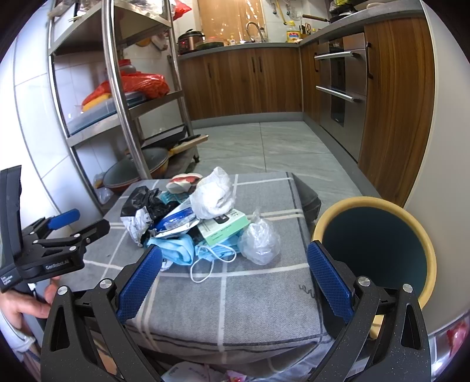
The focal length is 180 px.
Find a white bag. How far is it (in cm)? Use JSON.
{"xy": [213, 199], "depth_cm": 28.2}
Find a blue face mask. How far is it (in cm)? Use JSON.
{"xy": [227, 248], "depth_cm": 27.3}
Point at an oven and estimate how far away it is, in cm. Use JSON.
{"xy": [341, 60], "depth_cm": 58.4}
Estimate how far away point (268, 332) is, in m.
0.179
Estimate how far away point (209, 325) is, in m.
0.197
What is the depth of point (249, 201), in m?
0.398
